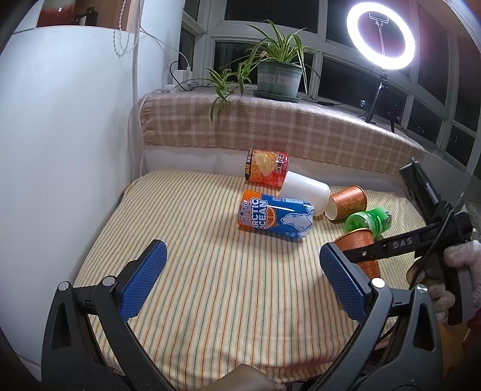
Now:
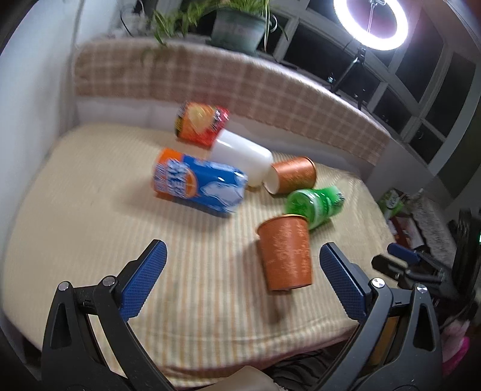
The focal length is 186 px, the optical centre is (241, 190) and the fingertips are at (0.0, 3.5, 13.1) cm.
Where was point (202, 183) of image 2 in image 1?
[280, 215]
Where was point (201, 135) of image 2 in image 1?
[268, 177]
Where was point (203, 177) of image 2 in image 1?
[280, 209]
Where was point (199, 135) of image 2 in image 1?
[266, 177]
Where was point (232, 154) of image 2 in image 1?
[297, 191]
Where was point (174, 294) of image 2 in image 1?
[263, 304]
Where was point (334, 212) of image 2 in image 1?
[384, 228]
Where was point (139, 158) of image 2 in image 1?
[218, 199]
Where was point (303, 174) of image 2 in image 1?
[356, 200]
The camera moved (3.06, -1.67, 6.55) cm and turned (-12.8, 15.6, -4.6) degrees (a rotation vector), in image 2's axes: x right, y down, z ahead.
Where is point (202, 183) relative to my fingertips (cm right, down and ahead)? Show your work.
In image 1: (280, 215)
Lens distortion: too large to triangulate
Depth ≈ 23.3 cm
Right of the camera = (x − centre x) × depth / focal length = (202 − 241) × 23.3 / 186 = -4.9 cm
Down from the camera = (y − centre y) × depth / focal length = (183 − 190) × 23.3 / 186 = -0.9 cm
Offset = (right, down, depth) − fingertips = (-4.9, -0.9, 23.3) − (0.0, 3.5, 13.1) = (-4.9, -4.4, 10.2) cm
Is that point where the fingertips would close? no
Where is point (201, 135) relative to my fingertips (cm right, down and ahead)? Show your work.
In image 1: (268, 177)
Lens distortion: too large to triangulate
Depth ≈ 33.6 cm
Right of the camera ≈ -7.5 cm
Down from the camera ≈ -10.5 cm
Offset = (right, down, depth) − fingertips = (-7.5, -10.5, 33.6) − (0.0, 3.5, 13.1) = (-7.5, -14.0, 20.5) cm
Is that point where the fingertips would close? no
